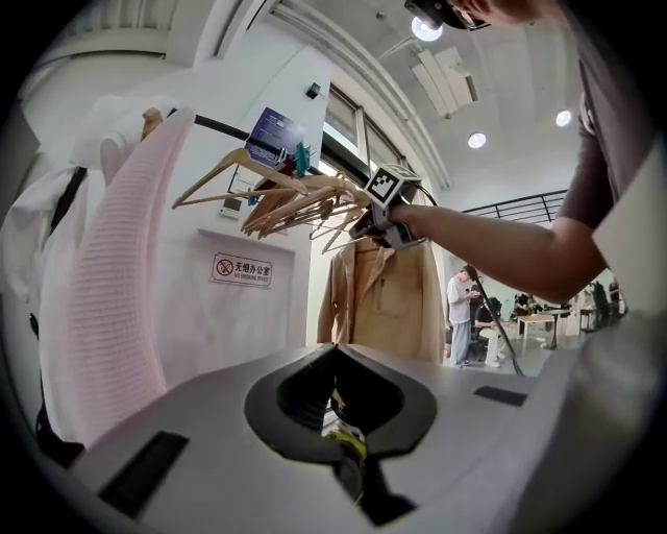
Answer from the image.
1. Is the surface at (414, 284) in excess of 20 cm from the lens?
Yes.
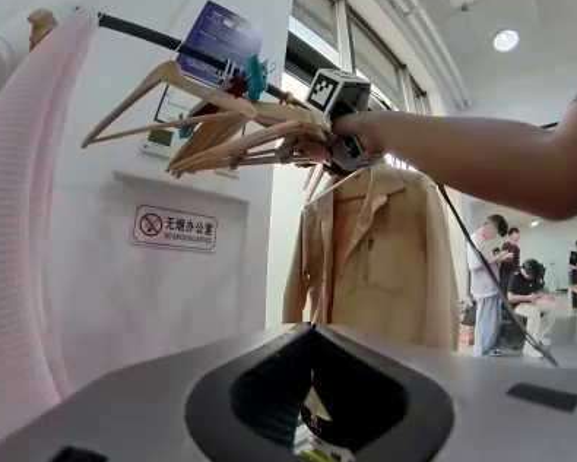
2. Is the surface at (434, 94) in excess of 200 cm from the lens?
Yes.
